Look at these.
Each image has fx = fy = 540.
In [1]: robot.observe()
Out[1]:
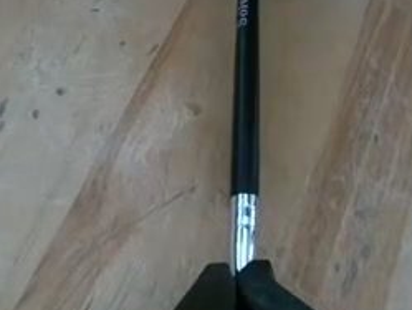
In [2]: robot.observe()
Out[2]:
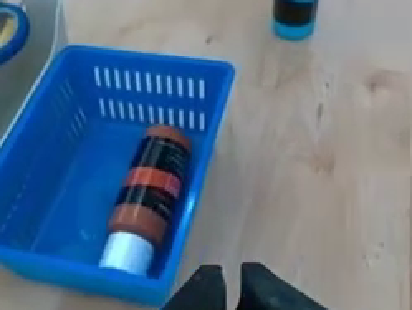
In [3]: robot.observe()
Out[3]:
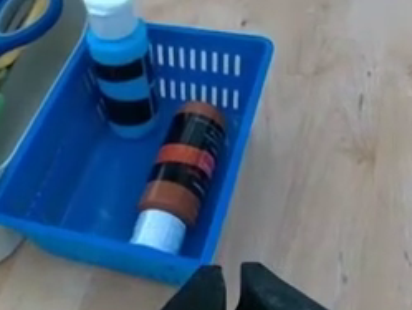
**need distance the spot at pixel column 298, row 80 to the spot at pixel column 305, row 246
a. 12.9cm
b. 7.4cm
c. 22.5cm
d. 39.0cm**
a. 12.9cm

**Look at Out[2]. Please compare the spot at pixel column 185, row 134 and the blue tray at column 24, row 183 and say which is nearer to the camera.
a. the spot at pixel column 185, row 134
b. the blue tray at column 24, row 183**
b. the blue tray at column 24, row 183

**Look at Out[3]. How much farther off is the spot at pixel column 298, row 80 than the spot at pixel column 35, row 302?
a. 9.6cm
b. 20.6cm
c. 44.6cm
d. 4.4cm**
a. 9.6cm

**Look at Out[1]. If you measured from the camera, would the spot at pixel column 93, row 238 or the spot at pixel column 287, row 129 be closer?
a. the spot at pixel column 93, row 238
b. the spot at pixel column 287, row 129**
a. the spot at pixel column 93, row 238

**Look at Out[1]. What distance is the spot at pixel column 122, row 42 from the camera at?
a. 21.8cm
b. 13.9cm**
b. 13.9cm

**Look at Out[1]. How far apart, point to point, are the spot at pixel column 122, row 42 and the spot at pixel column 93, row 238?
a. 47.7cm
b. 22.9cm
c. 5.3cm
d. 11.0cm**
c. 5.3cm

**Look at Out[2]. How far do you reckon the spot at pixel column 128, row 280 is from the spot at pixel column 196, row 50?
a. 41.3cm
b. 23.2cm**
b. 23.2cm

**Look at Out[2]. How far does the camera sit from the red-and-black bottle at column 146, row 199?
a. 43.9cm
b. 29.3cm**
b. 29.3cm

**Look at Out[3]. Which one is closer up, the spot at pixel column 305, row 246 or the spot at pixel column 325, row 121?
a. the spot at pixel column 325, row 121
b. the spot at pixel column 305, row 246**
b. the spot at pixel column 305, row 246

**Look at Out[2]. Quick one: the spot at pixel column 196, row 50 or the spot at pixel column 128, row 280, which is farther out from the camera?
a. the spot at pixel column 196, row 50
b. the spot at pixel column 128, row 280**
a. the spot at pixel column 196, row 50

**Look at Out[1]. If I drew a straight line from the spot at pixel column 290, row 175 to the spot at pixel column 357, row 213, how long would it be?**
1.9cm

